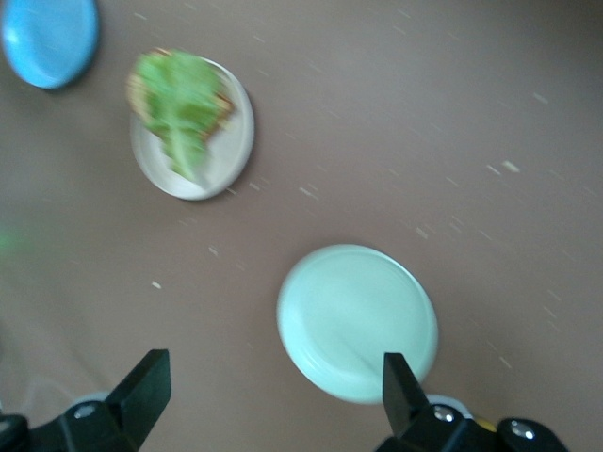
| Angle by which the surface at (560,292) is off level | 0 degrees |
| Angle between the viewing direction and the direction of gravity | 20 degrees |
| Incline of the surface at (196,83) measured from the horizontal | 31 degrees |
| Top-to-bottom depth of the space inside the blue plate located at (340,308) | 0.8 inches |
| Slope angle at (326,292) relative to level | 5 degrees |
